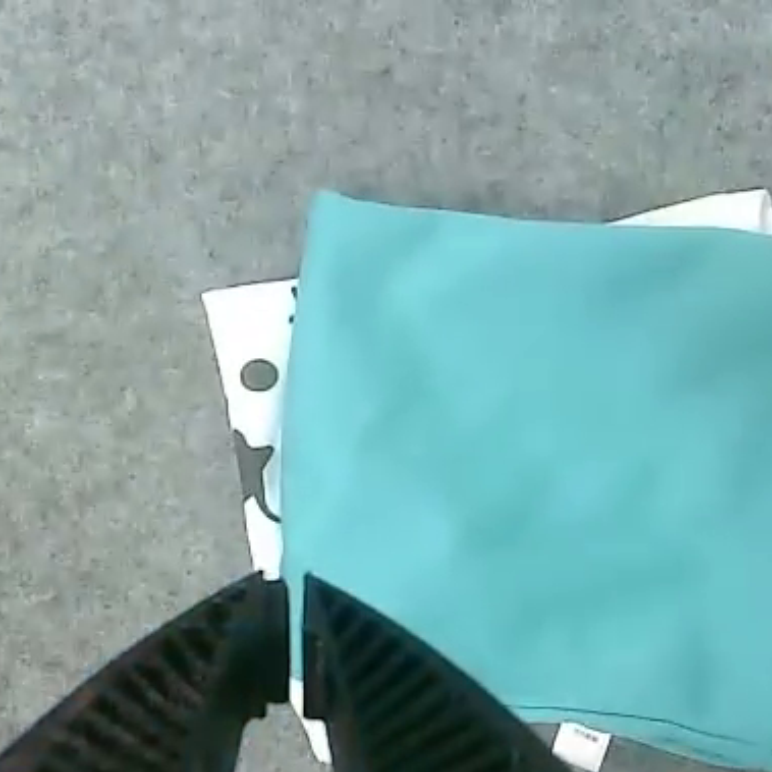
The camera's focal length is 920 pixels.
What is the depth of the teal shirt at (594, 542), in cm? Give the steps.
Physical span ≈ 13.1 cm
Opposite edges: (569, 718), (639, 228)
Apparent span = sqrt((639 - 569)^2 + (718 - 228)^2) = 495 px
Depth = focal length * physical span / apparent span = 920 * 13.1 / 495 = 24.3 cm
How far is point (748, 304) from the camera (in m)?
0.24
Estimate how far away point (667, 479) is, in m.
0.25
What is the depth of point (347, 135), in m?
0.29
